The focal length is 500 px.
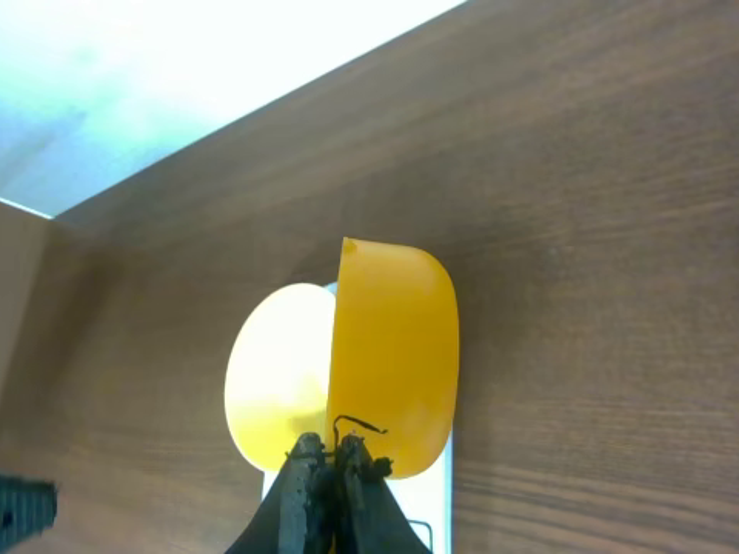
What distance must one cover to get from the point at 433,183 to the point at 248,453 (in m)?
0.242

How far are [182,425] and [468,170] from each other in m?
0.371

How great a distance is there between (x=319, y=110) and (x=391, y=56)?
3.67 inches

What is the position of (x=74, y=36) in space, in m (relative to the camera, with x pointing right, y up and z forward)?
(-0.311, 0.254, 0.503)

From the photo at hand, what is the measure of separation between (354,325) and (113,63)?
1.885 feet

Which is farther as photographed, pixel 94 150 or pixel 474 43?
pixel 94 150

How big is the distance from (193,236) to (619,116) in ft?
1.521

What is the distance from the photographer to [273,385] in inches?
14.28

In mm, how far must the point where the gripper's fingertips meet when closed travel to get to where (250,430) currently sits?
257

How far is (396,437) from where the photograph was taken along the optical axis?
105 mm

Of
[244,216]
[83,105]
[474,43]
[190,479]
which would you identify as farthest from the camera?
[83,105]

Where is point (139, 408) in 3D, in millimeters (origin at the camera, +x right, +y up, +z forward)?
(-263, -151, 553)

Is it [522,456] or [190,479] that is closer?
[522,456]

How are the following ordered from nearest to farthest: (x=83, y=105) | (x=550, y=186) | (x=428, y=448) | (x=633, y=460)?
(x=428, y=448), (x=633, y=460), (x=550, y=186), (x=83, y=105)

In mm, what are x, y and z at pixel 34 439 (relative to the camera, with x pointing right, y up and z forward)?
(-488, -237, 691)

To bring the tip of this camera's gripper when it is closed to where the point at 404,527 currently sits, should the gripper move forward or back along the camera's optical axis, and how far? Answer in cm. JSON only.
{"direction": "back", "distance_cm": 3.3}

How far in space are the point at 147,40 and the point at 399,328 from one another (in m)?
0.530

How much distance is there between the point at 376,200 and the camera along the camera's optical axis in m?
0.433

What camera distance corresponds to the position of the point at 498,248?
35.0 cm

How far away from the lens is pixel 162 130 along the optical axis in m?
0.650

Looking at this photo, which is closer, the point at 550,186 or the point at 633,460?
the point at 633,460

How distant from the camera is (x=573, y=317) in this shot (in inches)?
12.03

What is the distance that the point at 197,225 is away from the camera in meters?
0.599

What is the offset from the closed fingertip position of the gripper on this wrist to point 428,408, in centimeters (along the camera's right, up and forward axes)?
(1.9, 0.7, 1.3)

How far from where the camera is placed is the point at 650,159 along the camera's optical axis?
1.013 feet

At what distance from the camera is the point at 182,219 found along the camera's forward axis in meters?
0.624

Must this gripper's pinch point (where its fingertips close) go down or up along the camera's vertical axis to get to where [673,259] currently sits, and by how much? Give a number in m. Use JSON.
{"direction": "up", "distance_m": 0.044}
